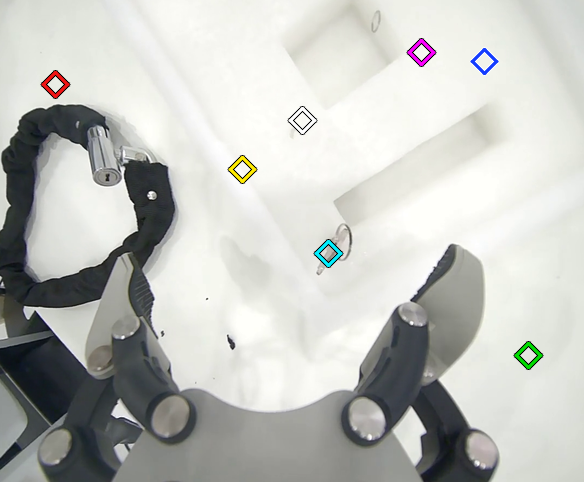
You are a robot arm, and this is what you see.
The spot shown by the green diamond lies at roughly 201 millimeters from the camera.
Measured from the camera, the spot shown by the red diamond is 213 millimeters away.
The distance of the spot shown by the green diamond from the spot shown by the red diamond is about 466 millimeters.
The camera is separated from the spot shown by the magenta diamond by 142 millimeters.
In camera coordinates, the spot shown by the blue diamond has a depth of 138 millimeters.
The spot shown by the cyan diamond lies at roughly 169 millimeters from the camera.
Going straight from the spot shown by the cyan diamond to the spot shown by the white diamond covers 84 millimeters.
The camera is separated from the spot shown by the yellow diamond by 167 millimeters.
